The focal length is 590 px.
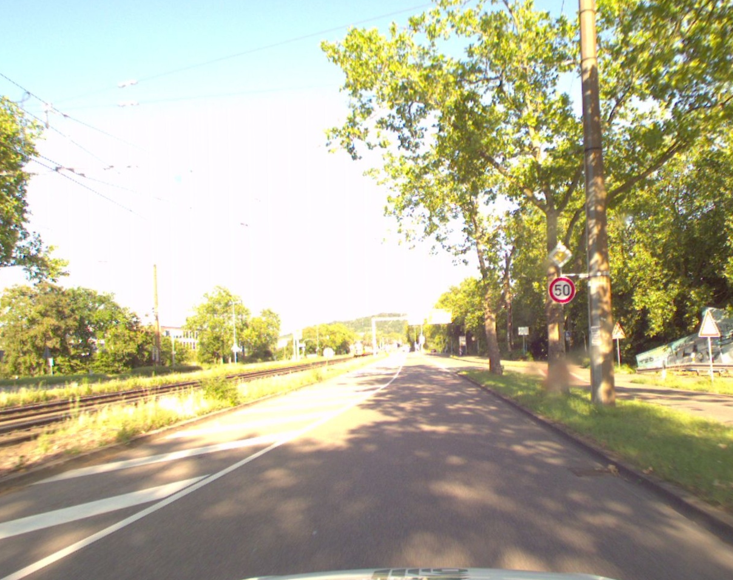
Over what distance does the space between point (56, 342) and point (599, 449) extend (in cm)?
7456

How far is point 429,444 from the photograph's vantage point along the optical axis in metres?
9.08

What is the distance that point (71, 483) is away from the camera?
23.4 feet

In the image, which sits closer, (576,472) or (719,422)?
(576,472)

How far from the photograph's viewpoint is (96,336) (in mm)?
78415

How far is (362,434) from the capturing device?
1049 cm

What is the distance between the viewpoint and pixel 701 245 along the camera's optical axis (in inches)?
1383

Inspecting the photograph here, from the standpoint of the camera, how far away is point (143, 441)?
395 inches

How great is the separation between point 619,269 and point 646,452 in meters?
34.0

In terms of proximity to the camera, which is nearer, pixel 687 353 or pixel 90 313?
pixel 687 353

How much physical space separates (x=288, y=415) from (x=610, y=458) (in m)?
8.67

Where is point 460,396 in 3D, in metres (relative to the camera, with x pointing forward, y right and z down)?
(18.23, 3.06, 3.36)

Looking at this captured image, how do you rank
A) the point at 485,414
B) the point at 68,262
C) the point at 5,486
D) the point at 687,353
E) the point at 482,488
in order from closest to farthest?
the point at 482,488
the point at 5,486
the point at 485,414
the point at 687,353
the point at 68,262

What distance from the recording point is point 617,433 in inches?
331

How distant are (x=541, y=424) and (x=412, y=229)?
1752cm

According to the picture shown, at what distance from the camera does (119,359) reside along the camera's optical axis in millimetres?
78739

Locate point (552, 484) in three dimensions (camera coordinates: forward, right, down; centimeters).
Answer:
(619, 208, 212)

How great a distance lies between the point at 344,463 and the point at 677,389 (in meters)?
16.3

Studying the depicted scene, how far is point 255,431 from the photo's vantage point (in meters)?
11.4

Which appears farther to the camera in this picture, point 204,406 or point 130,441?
point 204,406

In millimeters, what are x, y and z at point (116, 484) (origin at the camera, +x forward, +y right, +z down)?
(6987, -2884, 2268)

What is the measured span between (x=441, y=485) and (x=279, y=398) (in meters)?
13.3

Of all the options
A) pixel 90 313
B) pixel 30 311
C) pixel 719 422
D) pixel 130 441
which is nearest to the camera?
pixel 130 441
